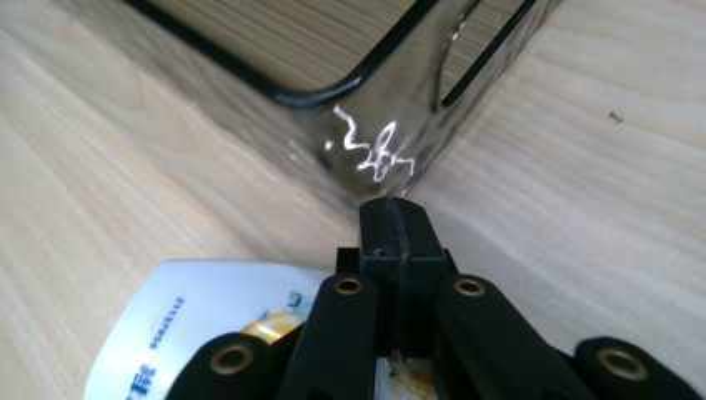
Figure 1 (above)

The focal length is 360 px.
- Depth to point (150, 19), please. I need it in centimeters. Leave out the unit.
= 7.5
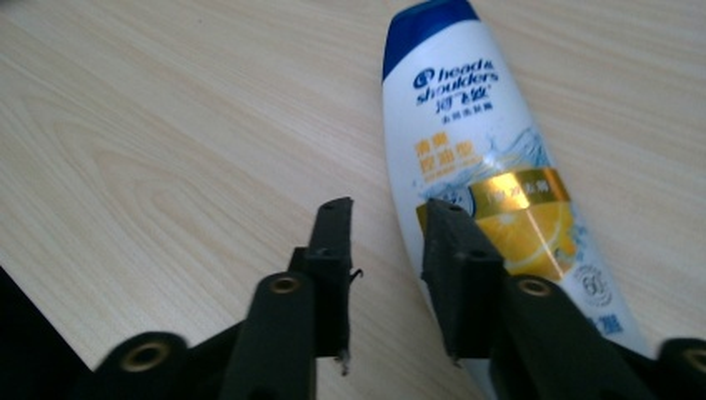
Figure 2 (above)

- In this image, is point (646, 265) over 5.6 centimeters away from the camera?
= yes
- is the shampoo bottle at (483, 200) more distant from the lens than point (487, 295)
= yes
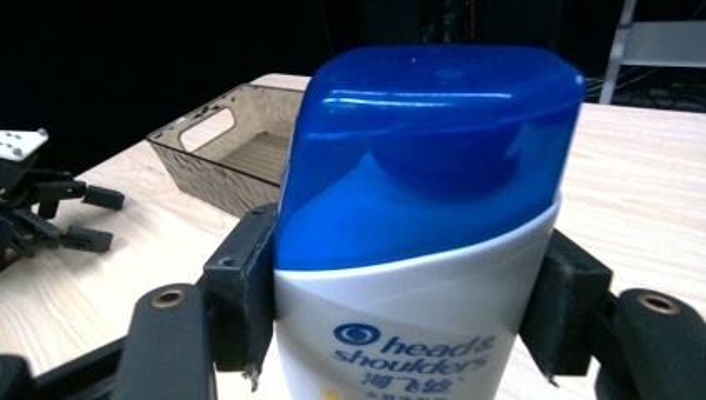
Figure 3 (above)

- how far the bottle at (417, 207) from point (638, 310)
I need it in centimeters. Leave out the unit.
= 4.1
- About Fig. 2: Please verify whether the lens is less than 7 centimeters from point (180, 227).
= no
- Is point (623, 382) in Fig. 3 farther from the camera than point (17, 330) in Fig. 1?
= no
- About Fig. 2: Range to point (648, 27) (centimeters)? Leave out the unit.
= 18.1
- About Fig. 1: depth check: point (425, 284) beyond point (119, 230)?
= no
